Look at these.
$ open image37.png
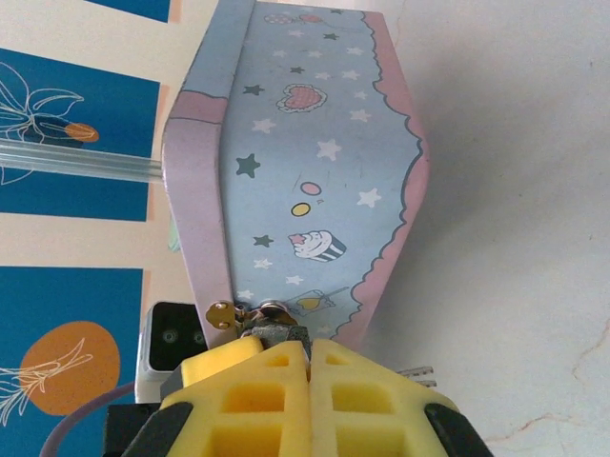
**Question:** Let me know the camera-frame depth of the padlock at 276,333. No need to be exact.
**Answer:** 14 cm

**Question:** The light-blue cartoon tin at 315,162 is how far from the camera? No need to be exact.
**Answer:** 11 cm

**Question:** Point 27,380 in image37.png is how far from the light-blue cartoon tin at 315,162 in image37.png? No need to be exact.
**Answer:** 77 cm

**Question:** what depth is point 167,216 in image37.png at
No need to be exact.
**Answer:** 85 cm

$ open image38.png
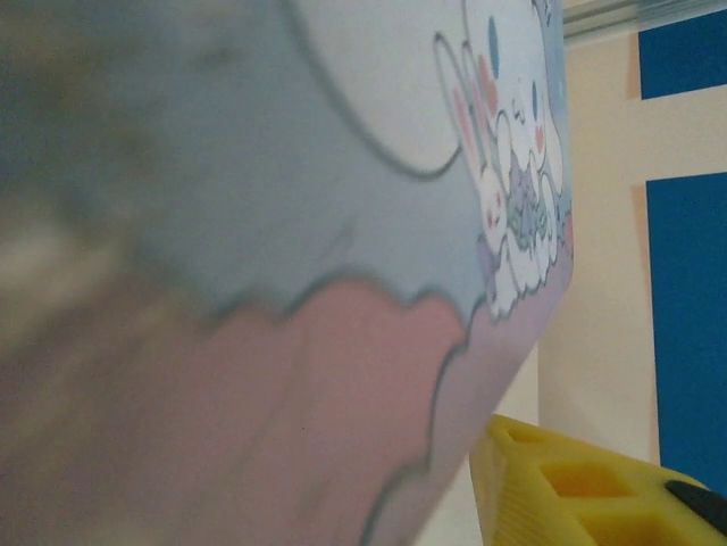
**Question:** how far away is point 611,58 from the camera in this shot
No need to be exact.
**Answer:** 61 cm

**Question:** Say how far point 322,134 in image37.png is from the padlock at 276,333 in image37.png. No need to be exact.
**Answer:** 8 cm

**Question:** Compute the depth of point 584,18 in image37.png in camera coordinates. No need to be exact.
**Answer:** 14 cm

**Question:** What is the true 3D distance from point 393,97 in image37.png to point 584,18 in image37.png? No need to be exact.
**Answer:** 8 cm

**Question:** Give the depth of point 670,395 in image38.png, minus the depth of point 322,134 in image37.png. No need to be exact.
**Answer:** 41 cm

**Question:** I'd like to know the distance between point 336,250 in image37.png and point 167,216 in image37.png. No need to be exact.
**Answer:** 79 cm

